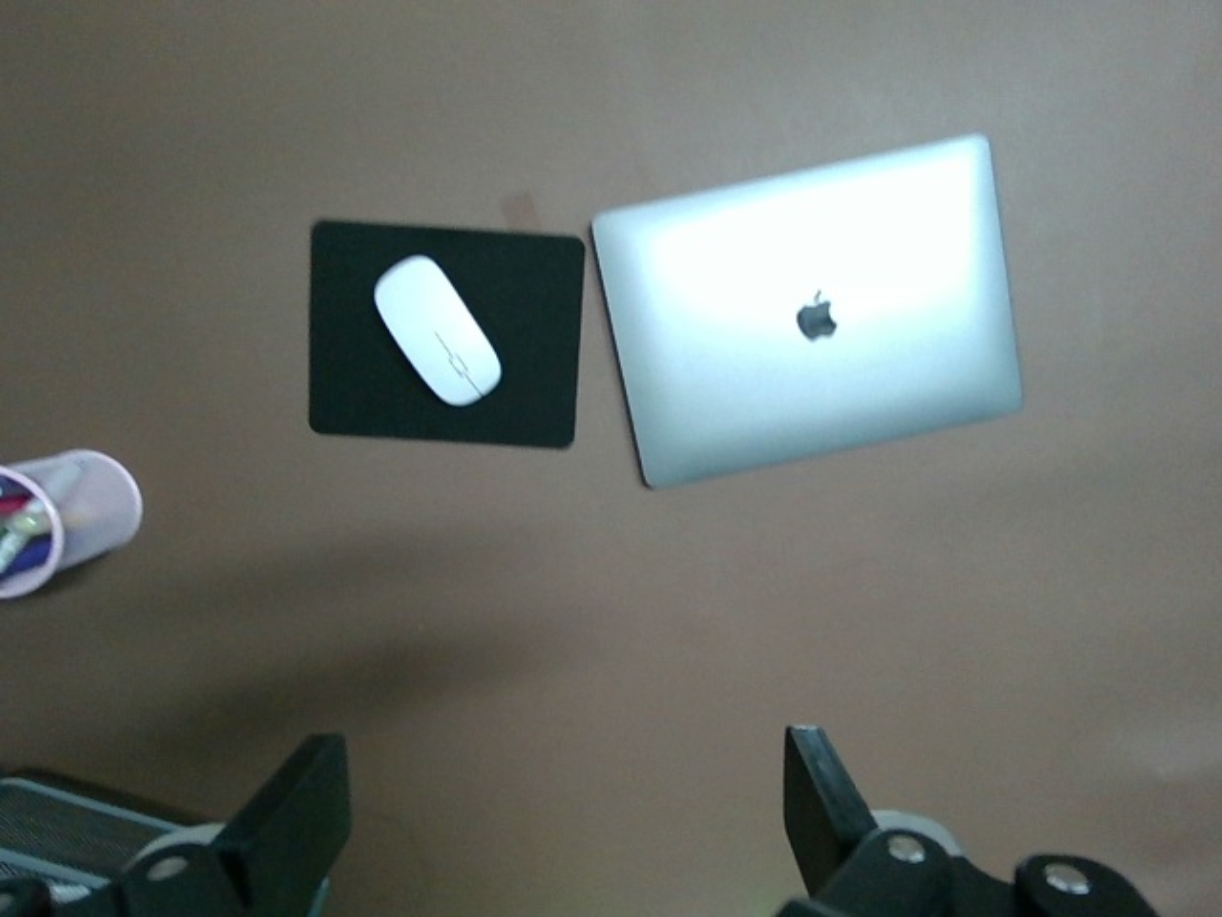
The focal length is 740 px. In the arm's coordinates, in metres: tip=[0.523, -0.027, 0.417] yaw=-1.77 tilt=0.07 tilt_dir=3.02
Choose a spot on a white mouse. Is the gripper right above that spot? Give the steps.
White mouse: pixel (426, 316)
Going straight down, the gripper lands at: (601, 459)
Gap right in the picture ≈ -0.126 m
Gap up in the picture ≈ 0.111 m
Picture right, in the arm's axes = (cos(yaw), sin(yaw)) = (cos(-1.77), sin(-1.77)) = (-0.198, -0.980)
Picture up, in the arm's axes = (-sin(yaw), cos(yaw)) = (0.980, -0.198)
Move = gap right * picture right + gap up * picture up = -0.126 * (-0.198, -0.980) + 0.111 * (0.980, -0.198) = (0.134, 0.102) m
New position = tip + move = (0.523, -0.027) + (0.134, 0.102) = (0.657, 0.075) m
Length of the move = sqrt(0.134^2 + 0.102^2) = 0.168 m
Lined up (within 0.02 m)? 0.168 >= 0.02, so no
